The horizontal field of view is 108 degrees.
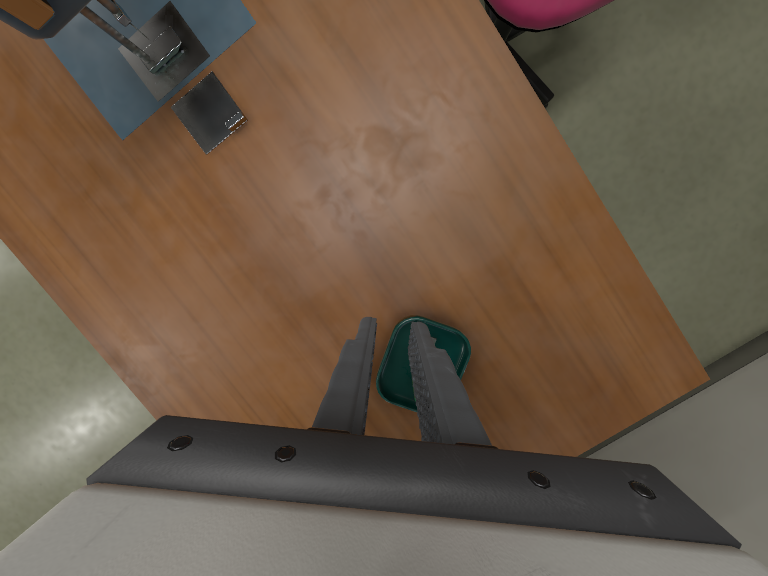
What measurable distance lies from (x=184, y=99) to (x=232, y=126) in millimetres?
58

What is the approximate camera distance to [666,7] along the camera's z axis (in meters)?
0.904

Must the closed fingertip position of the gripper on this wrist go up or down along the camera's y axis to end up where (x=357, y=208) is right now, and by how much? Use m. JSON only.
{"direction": "up", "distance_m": 0.117}

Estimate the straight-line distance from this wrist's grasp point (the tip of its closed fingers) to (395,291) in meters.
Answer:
0.099

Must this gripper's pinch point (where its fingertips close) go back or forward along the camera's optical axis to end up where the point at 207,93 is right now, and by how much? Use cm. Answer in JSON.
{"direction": "forward", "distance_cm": 7.1}

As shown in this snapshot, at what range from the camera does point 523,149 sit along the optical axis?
0.906 feet

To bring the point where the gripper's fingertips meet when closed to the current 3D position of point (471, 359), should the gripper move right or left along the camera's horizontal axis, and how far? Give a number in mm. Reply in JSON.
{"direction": "right", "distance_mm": 90}

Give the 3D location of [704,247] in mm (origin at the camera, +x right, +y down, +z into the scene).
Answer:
(1150, -145, 1001)

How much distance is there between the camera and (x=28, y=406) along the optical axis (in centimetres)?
117.0

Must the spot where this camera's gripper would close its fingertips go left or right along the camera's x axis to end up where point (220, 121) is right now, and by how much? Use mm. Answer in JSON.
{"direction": "left", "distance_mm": 170}

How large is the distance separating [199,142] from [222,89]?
0.056 m

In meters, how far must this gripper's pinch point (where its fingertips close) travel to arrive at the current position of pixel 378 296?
0.099

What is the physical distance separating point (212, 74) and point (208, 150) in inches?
2.81

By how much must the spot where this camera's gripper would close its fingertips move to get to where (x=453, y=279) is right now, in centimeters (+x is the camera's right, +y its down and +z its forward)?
(6.7, -4.4, 9.0)

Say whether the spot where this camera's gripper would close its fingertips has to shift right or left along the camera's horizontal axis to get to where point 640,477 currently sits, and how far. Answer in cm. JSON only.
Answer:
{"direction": "right", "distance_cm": 5.6}

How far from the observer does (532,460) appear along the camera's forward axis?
7.0 centimetres

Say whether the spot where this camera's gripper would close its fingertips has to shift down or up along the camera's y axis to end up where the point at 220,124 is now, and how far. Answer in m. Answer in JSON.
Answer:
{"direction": "up", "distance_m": 0.199}

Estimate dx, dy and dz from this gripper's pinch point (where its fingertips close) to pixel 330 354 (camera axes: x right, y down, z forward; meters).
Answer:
(-0.066, 0.040, 0.106)

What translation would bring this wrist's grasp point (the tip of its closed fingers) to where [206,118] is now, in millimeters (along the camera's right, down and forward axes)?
(-184, -205, 75)

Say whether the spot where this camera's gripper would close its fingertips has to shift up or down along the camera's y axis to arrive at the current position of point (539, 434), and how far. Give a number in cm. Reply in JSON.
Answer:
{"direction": "down", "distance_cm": 13.1}
